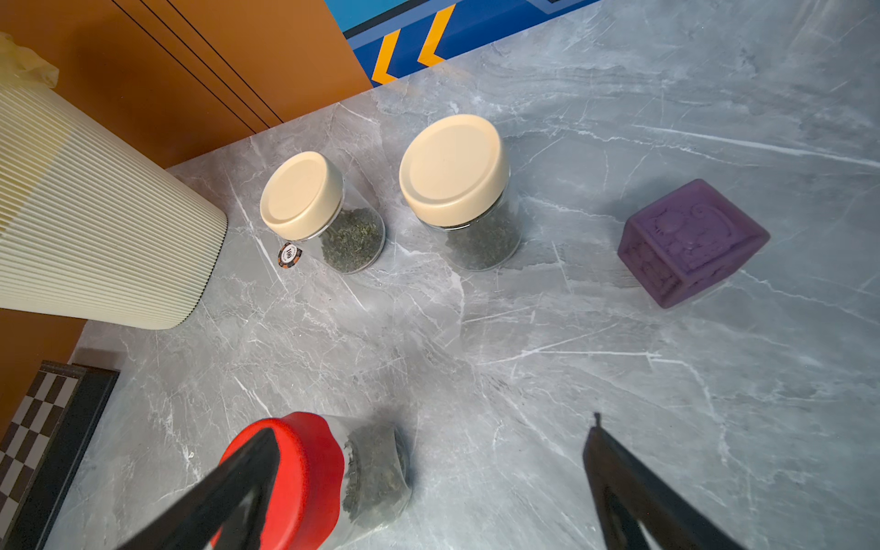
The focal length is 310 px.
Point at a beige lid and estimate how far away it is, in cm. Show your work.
Position in the image: (453, 167)
Edges: (404, 195), (503, 146)
Span in the image = √((503 − 404)² + (195 − 146)²) = 110 px
Physical span ≈ 7.8 cm
Depth = focal length × physical span ÷ span in the image = 310 × 7.8 ÷ 110 = 22.0 cm
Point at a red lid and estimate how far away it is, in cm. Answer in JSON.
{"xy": [304, 505], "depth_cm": 15.2}
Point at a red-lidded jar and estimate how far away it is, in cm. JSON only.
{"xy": [340, 491], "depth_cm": 17.2}
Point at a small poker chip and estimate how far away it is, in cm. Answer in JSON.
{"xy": [288, 256], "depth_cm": 42.7}
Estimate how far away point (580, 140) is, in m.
0.324
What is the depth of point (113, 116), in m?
0.601
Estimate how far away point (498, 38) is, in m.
0.448
